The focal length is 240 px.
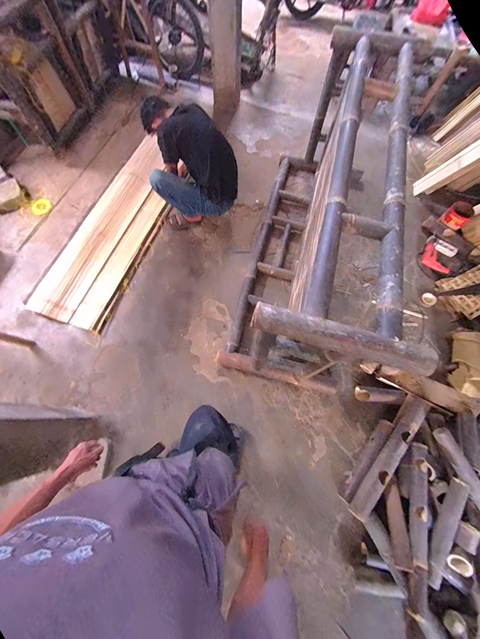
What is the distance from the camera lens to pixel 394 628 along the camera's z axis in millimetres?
985

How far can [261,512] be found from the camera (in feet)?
3.453

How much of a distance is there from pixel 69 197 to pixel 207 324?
1.418 metres

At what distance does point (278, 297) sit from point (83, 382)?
3.976 feet

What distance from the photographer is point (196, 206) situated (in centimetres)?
156.2

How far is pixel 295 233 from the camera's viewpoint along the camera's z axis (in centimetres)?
170.1

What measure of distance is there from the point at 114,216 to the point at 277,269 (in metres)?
1.165

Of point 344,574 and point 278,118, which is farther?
point 278,118

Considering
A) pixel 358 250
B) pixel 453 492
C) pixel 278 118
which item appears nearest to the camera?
pixel 453 492

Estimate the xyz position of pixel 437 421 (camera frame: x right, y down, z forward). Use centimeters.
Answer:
(95.7, 49.5, 117.9)

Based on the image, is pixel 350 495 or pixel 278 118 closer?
pixel 350 495

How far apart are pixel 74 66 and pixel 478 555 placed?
3.463 m

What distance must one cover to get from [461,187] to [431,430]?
1743 mm

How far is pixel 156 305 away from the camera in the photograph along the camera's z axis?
1.525m

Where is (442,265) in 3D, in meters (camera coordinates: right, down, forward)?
(1.325, -0.353, 1.592)

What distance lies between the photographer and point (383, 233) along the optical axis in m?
0.805

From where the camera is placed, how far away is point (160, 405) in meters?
1.302

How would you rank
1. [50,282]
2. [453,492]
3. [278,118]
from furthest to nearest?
[278,118]
[50,282]
[453,492]

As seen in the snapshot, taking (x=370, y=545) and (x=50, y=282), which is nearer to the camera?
(x=370, y=545)

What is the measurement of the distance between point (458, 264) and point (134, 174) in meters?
2.350

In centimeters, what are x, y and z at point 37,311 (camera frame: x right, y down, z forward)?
(-118.2, -4.7, 141.7)

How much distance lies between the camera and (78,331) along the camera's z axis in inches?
56.61

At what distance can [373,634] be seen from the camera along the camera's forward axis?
993 mm
